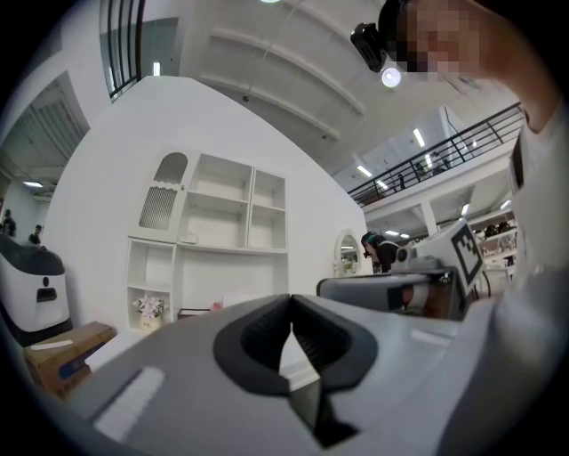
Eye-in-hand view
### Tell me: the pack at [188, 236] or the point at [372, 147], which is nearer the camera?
pack at [188, 236]

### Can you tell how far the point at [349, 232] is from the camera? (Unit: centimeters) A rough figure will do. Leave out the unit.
169

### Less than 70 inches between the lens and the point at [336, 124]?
No.

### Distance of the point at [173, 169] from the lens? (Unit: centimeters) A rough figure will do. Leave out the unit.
66

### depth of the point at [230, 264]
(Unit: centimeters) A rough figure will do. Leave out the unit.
94

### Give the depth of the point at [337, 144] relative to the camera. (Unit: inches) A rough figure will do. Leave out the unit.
177

